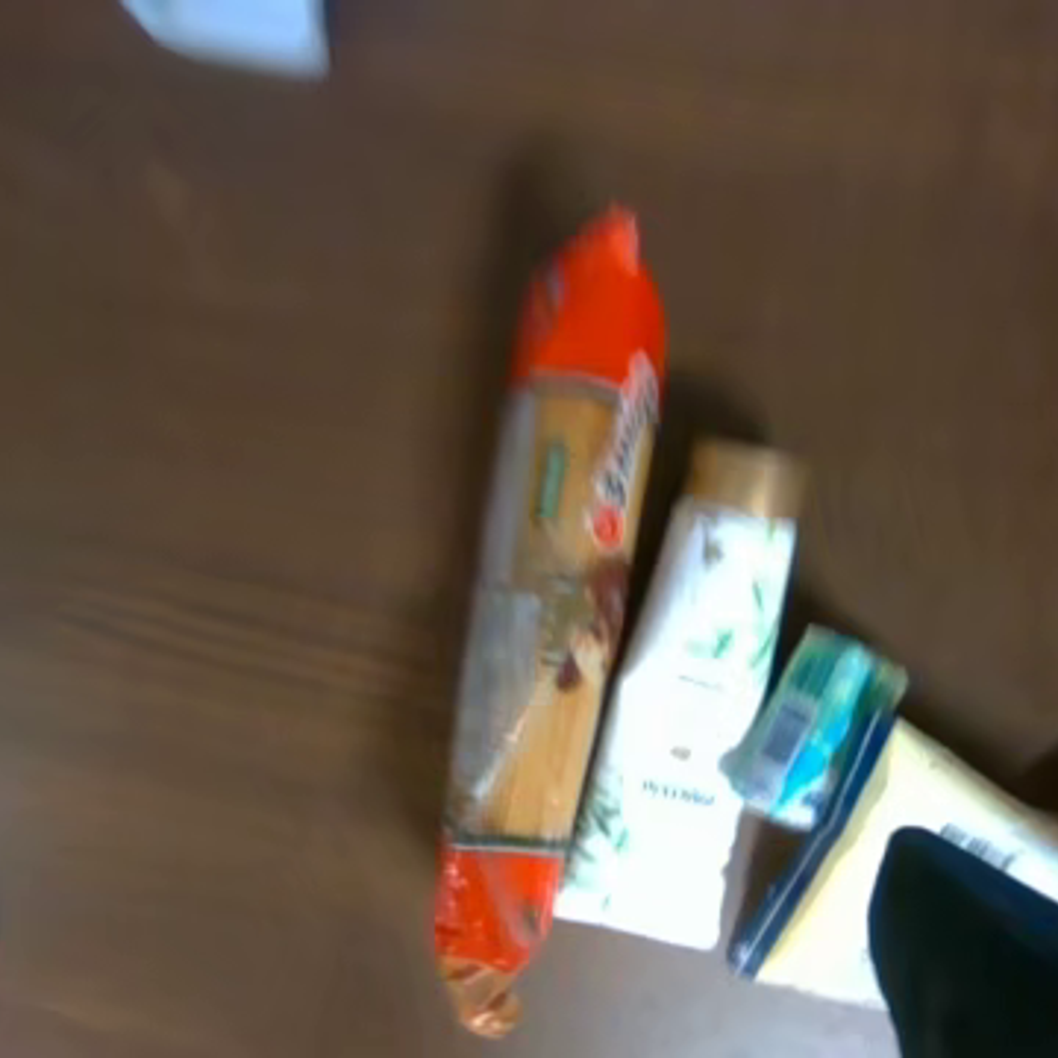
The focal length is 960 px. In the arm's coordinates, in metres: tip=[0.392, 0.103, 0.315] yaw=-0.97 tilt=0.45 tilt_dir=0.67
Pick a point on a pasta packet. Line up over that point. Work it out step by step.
Pasta packet: at (589, 365)
Going straight down, the gripper lands at: (457, 619)
Offset right in the image ~ 0.051 m
Offset up in the image ~ 0.102 m
Image right, in the arm's axes = (cos(yaw), sin(yaw)) = (cos(-0.97), sin(-0.97)) = (0.565, -0.825)
Image up, in the arm's axes = (-sin(yaw), cos(yaw)) = (0.825, 0.565)
Move = offset right * image right + offset up * image up = 0.051 * (0.565, -0.825) + 0.102 * (0.825, 0.565) = (0.113, 0.016) m
New position = tip + move = (0.392, 0.103) + (0.113, 0.016) = (0.505, 0.119) m
Distance to move = sqrt(0.113**2 + 0.016**2) = 0.114 m
Lined up before moving (within 0.02 m)? 0.114 >= 0.02, so no
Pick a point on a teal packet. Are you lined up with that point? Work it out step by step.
Teal packet: at (841, 686)
Going straight down, the gripper lands at: (457, 619)
Offset right in the image ~ 0.151 m
Offset up in the image ~ -0.021 m
Image right, in the arm's axes = (cos(yaw), sin(yaw)) = (cos(-0.97), sin(-0.97)) = (0.565, -0.825)
Image up, in the arm's axes = (-sin(yaw), cos(yaw)) = (0.825, 0.565)
Move = offset right * image right + offset up * image up = 0.151 * (0.565, -0.825) + (-0.021) * (0.825, 0.565) = (0.068, -0.136) m
New position = tip + move = (0.392, 0.103) + (0.068, -0.136) = (0.460, -0.033) m
Distance to move = sqrt(0.068**2 + (-0.136)**2) = 0.152 m
Lined up (within 0.02 m)? 0.152 >= 0.02, so no
